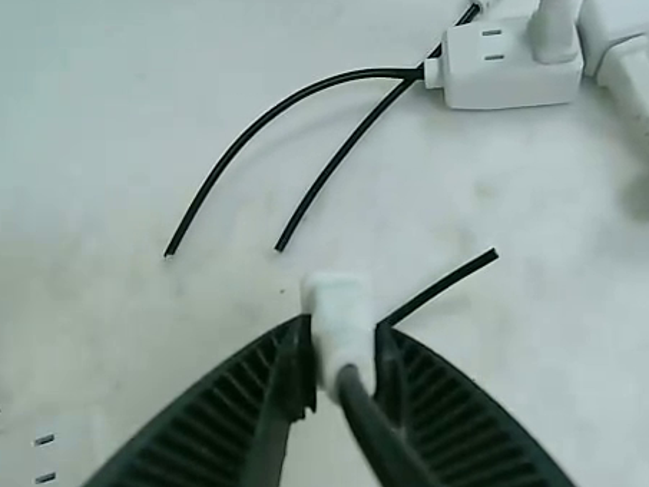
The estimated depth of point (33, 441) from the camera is 22.1 cm.
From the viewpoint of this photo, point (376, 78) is 25.9 cm away.
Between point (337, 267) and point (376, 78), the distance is 8.2 cm.
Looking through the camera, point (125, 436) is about 21.9 cm away.
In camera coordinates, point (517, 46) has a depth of 23.6 cm.
